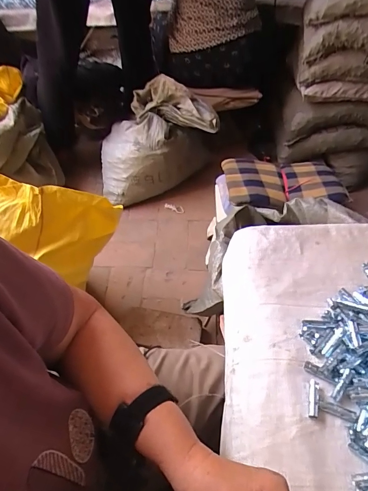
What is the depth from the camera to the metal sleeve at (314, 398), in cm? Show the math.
Edge pixels: (314, 379), (313, 418)
Real size across the view: about 4.7 cm
Size in pixels = sqrt((314 - 313)^2 + (418 - 379)^2) = 39 px
Focal length: about 340 px
Depth = focal length * real size / size in pixels = 340 * 4.7 / 39 = 41.0 cm
